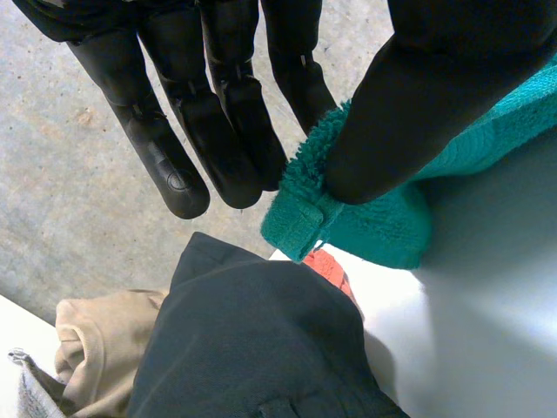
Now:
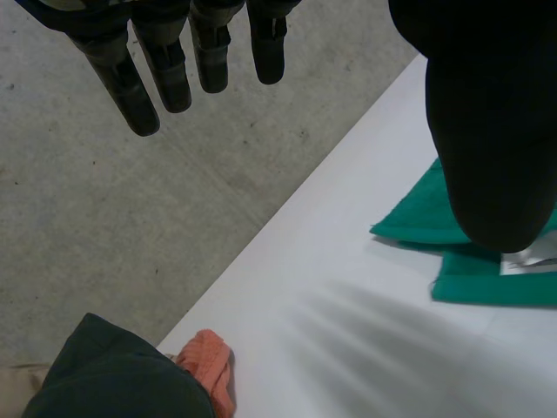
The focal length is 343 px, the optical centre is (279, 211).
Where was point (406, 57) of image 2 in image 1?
out of view
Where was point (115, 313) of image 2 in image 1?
hidden
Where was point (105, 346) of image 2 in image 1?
[220, 258]
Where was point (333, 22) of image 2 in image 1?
out of view
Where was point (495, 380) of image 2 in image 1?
out of view
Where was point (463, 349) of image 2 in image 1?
out of view
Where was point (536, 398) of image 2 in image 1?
out of view
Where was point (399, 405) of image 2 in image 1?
out of view
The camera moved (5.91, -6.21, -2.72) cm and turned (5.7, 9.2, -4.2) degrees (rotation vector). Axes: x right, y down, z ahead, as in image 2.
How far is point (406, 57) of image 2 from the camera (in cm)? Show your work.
Same point in image 1: out of view, so can't triangulate
Depth by eye: about 86.2 cm
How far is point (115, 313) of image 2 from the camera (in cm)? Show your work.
Same point in image 1: hidden, so can't triangulate
Depth by eye: about 62.8 cm
